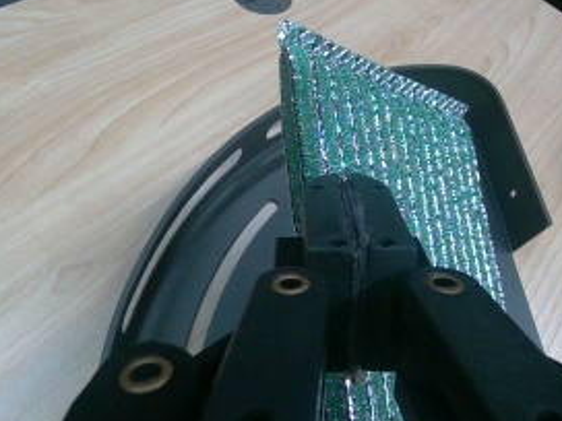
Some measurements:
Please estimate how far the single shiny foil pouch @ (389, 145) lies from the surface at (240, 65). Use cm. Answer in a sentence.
The direct distance between the single shiny foil pouch @ (389, 145) and the surface at (240, 65) works out to 19.2 centimeters.
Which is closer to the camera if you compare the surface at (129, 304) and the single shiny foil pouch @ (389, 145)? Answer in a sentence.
Between the single shiny foil pouch @ (389, 145) and the surface at (129, 304), the nearer to the camera turns out to be the single shiny foil pouch @ (389, 145).
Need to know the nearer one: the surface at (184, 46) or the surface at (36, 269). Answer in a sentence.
When the surface at (184, 46) and the surface at (36, 269) are compared by distance to the camera, the closer is the surface at (36, 269).
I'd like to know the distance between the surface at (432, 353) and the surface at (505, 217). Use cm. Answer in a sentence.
Going straight from the surface at (432, 353) to the surface at (505, 217) covers 24.8 centimeters.
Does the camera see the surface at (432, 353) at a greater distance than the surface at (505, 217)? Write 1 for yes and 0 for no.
0
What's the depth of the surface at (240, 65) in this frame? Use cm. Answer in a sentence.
Relative to the camera, the surface at (240, 65) sits at a depth of 31.7 centimeters.
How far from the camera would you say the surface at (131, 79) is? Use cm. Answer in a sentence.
Looking through the camera, the surface at (131, 79) is about 29.3 centimeters away.
